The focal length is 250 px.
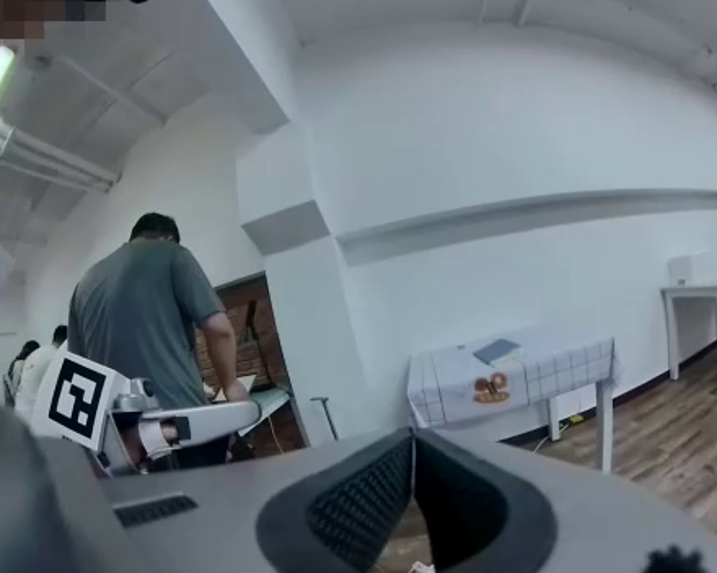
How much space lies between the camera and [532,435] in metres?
1.104

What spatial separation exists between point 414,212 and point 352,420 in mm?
1094

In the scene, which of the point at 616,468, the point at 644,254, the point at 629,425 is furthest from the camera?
the point at 644,254

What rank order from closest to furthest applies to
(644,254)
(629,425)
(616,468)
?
(616,468) < (629,425) < (644,254)

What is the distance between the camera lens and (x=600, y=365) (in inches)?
22.32

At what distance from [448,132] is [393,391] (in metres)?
1.475

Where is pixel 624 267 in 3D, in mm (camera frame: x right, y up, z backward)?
(1647, 159, -983)

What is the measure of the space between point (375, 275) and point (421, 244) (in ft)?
0.994

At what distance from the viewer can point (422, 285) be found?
1.291 meters

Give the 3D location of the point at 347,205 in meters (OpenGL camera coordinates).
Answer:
(-0.062, 0.411, -1.251)

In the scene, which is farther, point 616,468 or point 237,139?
point 237,139

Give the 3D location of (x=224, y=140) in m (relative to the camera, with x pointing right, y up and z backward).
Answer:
(-0.946, 0.979, -1.524)

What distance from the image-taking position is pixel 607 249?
102.3 cm

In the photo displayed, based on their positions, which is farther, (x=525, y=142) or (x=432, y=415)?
(x=525, y=142)

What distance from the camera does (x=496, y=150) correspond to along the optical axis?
3.599 feet

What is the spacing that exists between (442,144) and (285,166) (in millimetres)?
800

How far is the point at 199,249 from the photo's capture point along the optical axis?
4.939 ft

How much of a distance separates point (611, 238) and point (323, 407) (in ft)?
6.493

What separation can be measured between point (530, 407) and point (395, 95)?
6.669 ft

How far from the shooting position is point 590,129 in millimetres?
964

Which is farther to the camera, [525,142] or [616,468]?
[525,142]

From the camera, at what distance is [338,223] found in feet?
4.128

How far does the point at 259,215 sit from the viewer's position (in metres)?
1.165
